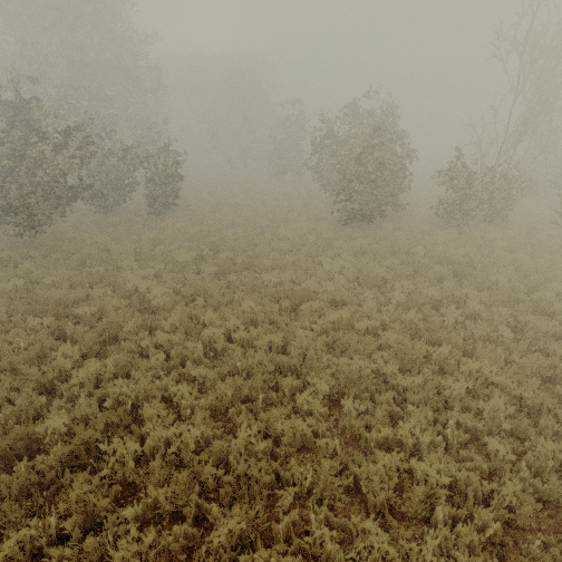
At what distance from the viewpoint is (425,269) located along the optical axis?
12.7 m

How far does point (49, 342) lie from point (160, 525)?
16.6 ft

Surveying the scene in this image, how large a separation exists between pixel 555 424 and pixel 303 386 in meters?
4.43

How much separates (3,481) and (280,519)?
4030mm

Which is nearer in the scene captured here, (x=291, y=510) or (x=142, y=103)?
(x=291, y=510)

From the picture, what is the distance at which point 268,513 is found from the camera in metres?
4.95

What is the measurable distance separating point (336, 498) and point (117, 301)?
778 cm

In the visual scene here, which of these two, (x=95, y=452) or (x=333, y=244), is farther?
(x=333, y=244)

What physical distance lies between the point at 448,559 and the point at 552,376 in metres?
4.97

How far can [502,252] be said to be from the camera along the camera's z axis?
14.1 meters

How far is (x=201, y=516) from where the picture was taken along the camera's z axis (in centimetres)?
494

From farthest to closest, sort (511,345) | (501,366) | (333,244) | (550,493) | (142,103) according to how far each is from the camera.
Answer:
(142,103), (333,244), (511,345), (501,366), (550,493)

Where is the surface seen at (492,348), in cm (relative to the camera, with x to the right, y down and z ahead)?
(494, 157, 809)

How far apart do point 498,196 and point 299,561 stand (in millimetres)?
19654

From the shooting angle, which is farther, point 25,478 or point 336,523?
point 25,478

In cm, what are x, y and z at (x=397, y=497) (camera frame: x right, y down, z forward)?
(154, 283, 466)

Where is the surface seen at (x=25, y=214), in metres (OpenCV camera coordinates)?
(-9.88, -2.59, 14.36)

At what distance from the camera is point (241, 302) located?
1051cm

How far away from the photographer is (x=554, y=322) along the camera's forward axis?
8.91 m

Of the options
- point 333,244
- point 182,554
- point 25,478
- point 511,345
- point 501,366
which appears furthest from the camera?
point 333,244

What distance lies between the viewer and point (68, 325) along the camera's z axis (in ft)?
30.5

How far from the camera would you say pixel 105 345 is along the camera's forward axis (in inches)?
353
